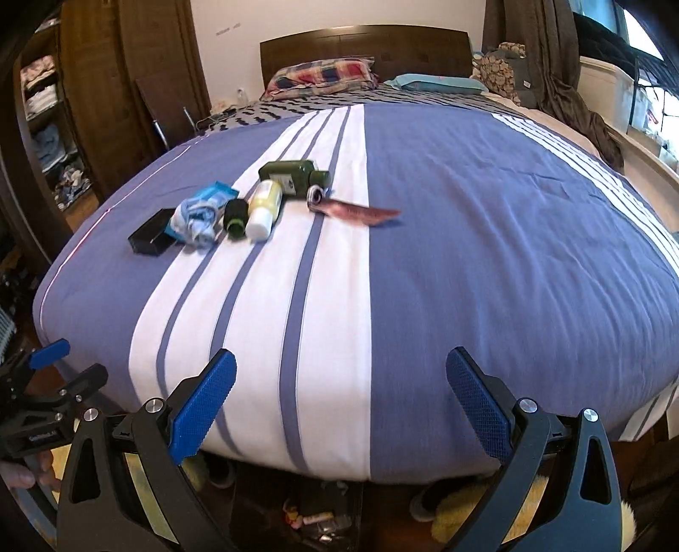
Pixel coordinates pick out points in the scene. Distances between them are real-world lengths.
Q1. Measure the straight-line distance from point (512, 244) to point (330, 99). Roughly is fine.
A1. roughly 1170 millimetres

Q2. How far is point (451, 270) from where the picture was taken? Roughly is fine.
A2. roughly 168 millimetres

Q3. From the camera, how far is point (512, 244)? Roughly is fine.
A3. roughly 176 millimetres

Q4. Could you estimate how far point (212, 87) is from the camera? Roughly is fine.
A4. roughly 1513 millimetres

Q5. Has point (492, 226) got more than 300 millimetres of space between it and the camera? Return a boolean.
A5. false

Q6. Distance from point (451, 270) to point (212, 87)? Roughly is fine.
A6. roughly 2331 millimetres

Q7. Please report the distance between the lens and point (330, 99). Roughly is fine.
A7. roughly 1006 millimetres

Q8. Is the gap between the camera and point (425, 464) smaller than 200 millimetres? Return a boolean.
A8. true

